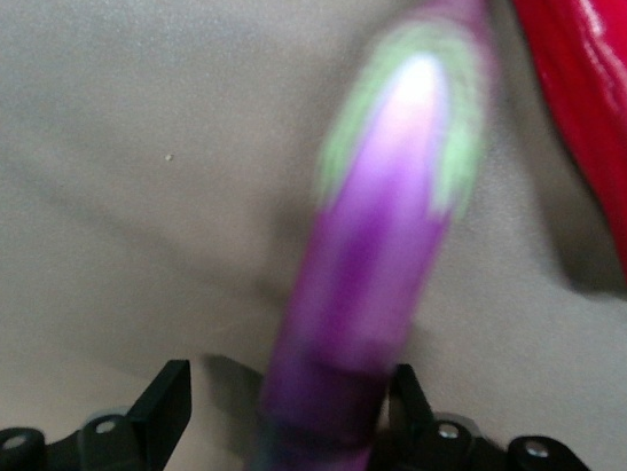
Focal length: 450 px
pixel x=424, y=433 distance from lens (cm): 11
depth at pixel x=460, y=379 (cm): 15
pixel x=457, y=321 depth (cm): 14
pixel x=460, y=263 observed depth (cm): 14
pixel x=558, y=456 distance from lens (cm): 10
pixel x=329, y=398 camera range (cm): 12
